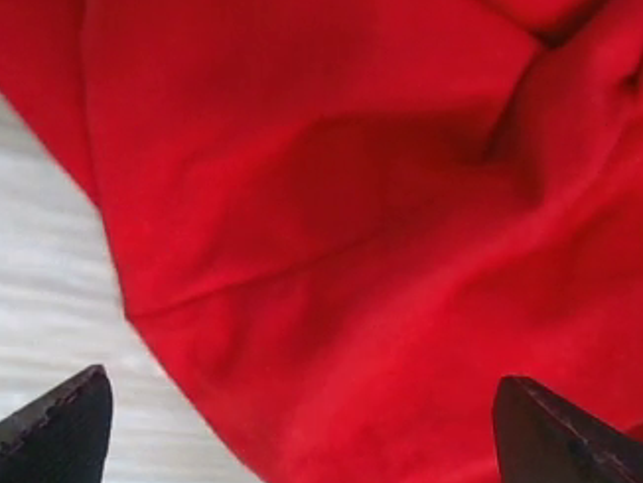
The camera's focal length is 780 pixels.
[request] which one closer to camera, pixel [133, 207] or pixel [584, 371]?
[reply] pixel [133, 207]
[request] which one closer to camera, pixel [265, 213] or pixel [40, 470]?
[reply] pixel [40, 470]
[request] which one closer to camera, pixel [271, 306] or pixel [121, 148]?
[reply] pixel [121, 148]
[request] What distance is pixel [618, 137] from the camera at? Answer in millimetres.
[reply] 210
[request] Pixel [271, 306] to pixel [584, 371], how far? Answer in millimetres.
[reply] 116
